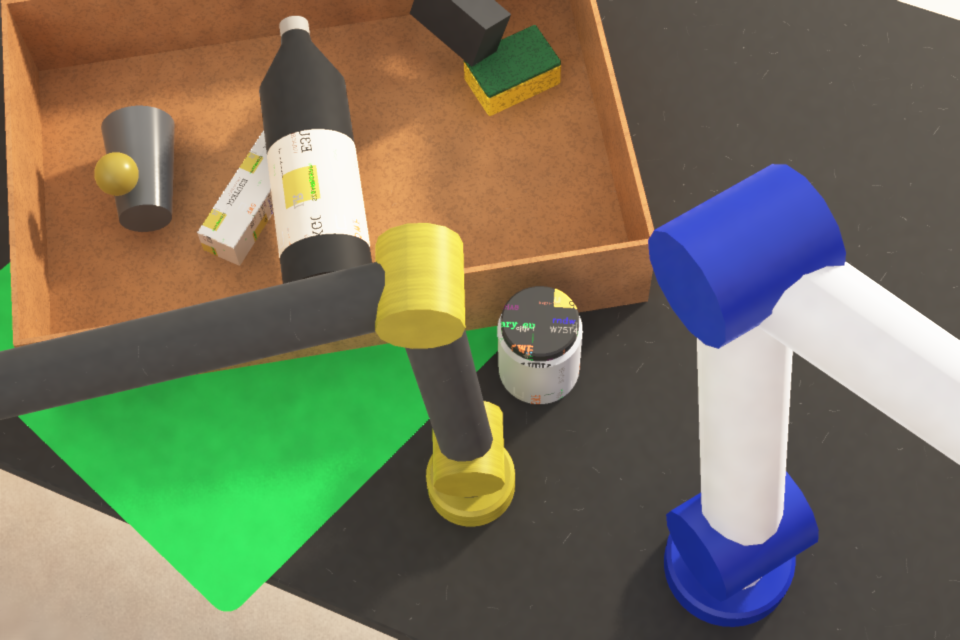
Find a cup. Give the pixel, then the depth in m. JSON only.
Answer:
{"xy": [151, 160], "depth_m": 1.547}

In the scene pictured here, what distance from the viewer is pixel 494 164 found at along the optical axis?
161.1 cm

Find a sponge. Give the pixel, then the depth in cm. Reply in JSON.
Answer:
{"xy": [514, 71], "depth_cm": 161.5}

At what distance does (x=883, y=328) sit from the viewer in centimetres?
99.3

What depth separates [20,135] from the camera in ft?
5.057

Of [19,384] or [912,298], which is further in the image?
[912,298]

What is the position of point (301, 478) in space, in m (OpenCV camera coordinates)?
(-0.170, 0.151, 1.463)

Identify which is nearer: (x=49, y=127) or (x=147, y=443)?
(x=147, y=443)

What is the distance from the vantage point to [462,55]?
1603 mm

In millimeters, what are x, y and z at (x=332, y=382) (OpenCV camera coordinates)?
(-145, 61, 1507)

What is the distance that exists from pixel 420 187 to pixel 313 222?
0.185 meters

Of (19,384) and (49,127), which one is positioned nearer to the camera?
(19,384)

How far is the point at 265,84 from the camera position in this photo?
153.2 cm

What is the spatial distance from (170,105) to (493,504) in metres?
0.584

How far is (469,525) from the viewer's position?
143.1 cm

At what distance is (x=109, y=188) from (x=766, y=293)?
2.506ft

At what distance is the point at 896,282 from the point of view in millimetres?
1541

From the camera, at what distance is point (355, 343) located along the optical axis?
1.512 m

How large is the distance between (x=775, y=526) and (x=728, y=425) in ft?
0.586
